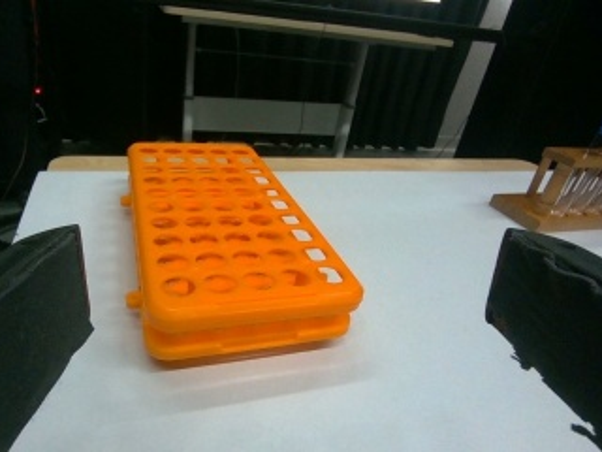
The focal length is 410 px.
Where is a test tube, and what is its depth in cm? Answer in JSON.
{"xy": [582, 177], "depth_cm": 43.5}
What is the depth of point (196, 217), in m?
0.286
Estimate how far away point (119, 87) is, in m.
1.663
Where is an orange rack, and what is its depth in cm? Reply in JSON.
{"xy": [249, 287], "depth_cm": 22.5}
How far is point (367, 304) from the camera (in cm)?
30.2
